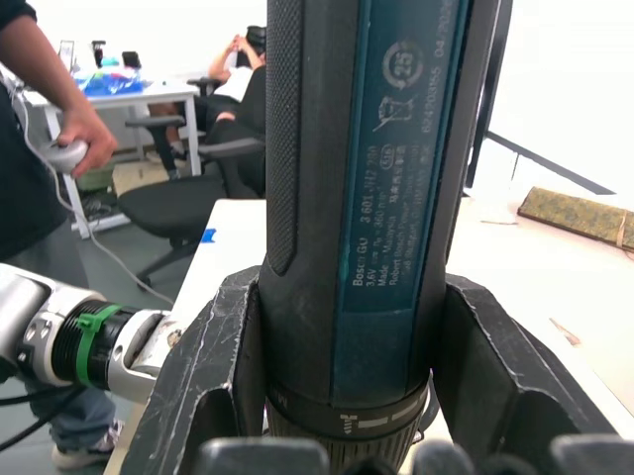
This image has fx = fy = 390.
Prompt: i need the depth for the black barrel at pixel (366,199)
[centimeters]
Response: 6.0

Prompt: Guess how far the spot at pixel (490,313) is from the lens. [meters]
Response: 0.069

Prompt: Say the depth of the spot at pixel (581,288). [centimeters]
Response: 44.9

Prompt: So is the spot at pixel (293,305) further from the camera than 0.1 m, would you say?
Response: No.

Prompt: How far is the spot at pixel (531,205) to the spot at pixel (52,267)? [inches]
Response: 32.8

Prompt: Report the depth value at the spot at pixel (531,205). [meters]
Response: 0.604

